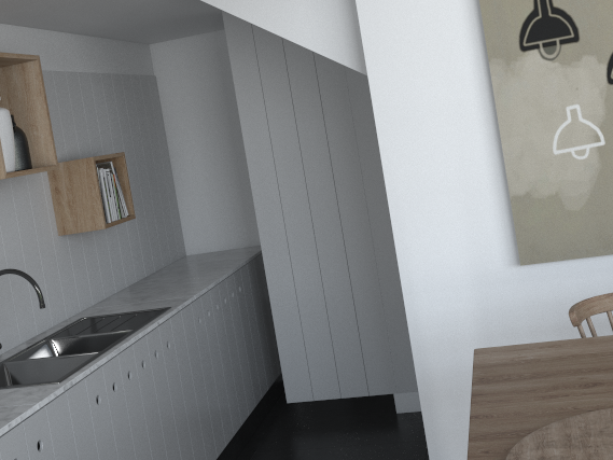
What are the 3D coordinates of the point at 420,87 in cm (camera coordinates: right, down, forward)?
(45, -56, 376)

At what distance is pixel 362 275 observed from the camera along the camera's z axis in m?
5.14

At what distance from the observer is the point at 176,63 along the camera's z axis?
6.06 metres

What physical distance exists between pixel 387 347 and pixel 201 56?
222cm

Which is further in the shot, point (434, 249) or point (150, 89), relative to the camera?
point (150, 89)

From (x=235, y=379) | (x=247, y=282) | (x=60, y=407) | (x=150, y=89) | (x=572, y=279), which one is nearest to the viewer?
(x=60, y=407)

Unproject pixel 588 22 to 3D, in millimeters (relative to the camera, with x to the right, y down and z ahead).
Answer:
(1033, -767, 3558)

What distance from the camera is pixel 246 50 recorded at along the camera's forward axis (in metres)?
5.09

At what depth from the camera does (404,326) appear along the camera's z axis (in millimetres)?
5140

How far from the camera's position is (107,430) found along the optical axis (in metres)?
3.41

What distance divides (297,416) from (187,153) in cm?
184

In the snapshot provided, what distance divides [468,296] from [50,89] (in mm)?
2236

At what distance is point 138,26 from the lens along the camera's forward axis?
510 centimetres

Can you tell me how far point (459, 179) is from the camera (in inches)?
149

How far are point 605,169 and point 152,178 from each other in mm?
2992

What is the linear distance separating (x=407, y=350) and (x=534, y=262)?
1565mm

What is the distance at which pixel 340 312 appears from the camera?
17.0ft

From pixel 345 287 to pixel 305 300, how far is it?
0.23 m

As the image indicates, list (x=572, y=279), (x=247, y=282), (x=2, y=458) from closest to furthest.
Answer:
(x=2, y=458) → (x=572, y=279) → (x=247, y=282)

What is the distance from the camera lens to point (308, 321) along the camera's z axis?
523cm

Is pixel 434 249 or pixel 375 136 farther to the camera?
pixel 375 136

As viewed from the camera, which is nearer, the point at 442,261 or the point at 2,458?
the point at 2,458

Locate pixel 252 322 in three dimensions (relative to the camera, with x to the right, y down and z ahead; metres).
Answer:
(-0.31, 0.53, 5.47)
